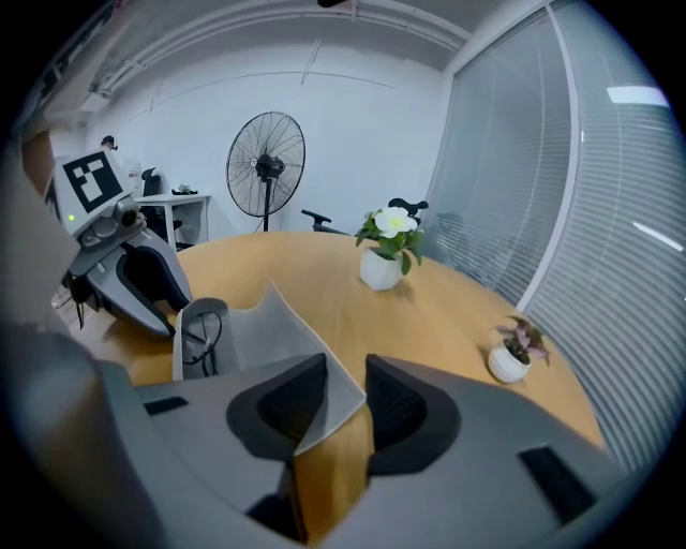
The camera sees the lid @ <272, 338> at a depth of 15.5 cm.
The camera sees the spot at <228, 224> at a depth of 153.8 cm.
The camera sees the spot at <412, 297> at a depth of 31.2 cm.
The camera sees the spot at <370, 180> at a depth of 131.3 cm.
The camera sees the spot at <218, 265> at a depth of 25.5 cm.
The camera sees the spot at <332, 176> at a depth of 133.1 cm.
